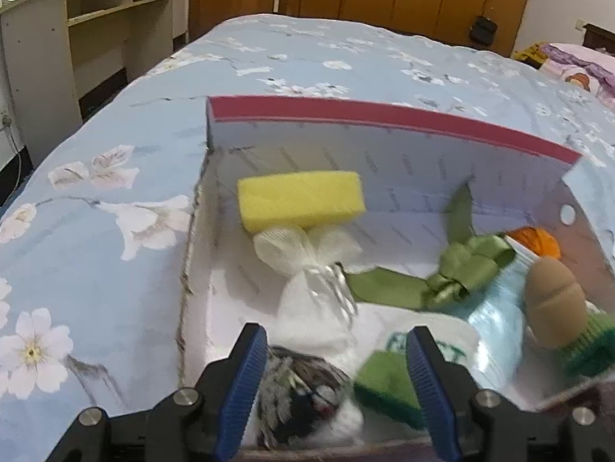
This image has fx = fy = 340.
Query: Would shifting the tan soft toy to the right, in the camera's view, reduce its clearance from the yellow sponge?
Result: No
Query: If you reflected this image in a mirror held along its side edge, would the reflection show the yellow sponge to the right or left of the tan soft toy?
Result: Right
